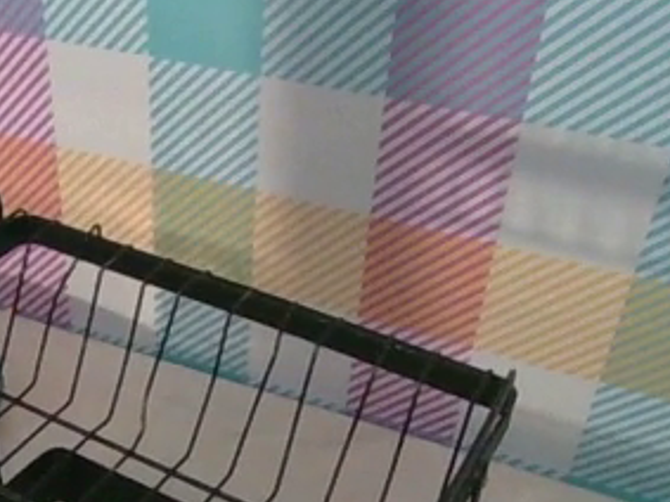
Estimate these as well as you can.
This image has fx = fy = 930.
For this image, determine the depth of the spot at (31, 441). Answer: 0.676m
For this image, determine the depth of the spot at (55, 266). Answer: 0.792m
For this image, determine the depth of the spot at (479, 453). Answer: 0.361m
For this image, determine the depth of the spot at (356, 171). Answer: 0.660m
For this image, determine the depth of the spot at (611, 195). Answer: 0.612m
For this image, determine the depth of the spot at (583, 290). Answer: 0.648m
